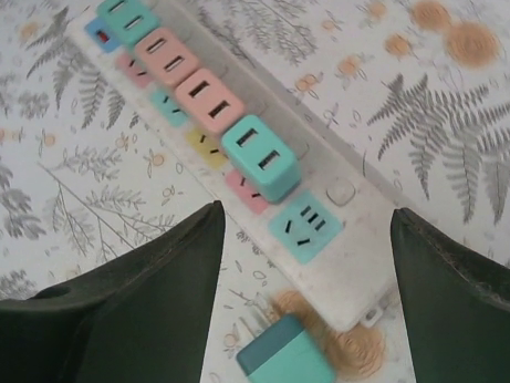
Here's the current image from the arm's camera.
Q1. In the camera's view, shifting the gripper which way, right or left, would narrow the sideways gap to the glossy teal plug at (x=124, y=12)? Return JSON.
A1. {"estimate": "left"}

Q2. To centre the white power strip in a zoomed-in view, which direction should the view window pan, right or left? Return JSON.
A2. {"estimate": "right"}

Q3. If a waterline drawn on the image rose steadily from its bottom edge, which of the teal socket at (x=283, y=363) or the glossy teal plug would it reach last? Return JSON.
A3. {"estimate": "the glossy teal plug"}

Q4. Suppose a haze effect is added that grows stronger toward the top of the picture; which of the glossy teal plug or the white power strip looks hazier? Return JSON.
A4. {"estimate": "the glossy teal plug"}

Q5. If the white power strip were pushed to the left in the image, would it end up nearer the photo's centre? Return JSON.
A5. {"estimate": "yes"}

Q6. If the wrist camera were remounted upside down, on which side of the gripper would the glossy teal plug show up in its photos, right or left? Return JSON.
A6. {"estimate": "right"}

